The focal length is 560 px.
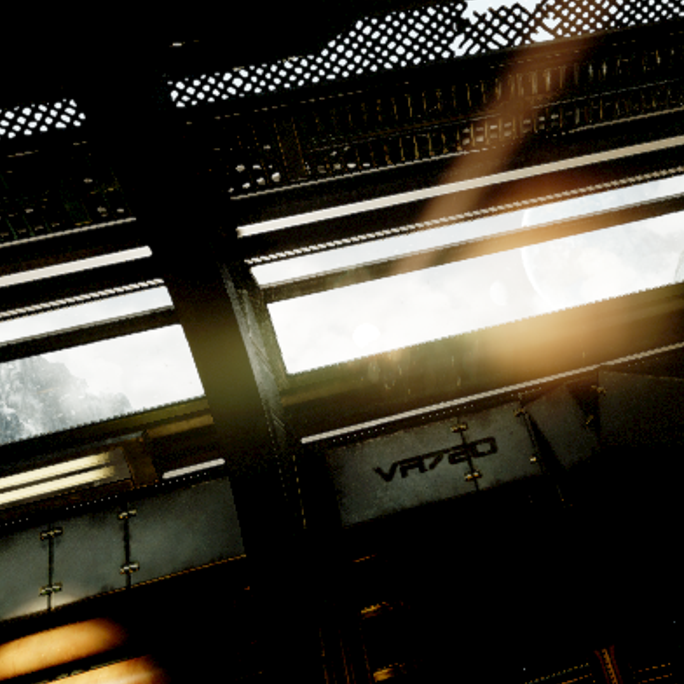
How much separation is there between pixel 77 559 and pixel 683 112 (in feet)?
16.4

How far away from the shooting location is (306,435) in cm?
441

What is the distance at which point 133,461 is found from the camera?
429 cm

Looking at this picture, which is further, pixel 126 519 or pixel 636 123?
pixel 126 519

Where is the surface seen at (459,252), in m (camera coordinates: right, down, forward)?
(0.86, -0.65, 3.89)

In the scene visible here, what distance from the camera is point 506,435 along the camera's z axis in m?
4.25

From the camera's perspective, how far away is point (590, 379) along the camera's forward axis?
437 centimetres

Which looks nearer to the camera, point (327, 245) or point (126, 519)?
point (327, 245)

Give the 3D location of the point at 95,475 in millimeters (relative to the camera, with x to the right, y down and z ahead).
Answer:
(-1704, 932, 4338)

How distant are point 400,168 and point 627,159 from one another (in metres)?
1.48

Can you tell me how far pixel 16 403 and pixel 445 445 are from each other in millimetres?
51315

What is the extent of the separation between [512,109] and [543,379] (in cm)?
224

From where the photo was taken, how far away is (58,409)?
52.5 m

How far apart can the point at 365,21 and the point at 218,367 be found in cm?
191

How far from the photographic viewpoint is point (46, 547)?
14.6 feet

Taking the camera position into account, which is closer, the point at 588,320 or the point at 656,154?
the point at 656,154

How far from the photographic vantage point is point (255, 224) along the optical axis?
10.5ft

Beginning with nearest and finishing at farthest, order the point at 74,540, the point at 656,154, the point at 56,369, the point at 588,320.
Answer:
the point at 656,154 < the point at 588,320 < the point at 74,540 < the point at 56,369

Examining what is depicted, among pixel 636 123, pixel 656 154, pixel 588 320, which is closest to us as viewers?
pixel 636 123

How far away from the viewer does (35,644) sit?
169 inches

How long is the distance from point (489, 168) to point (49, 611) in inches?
166

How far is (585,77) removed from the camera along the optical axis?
2.84 m

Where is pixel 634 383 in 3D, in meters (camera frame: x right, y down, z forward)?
(2.36, 0.33, 4.21)
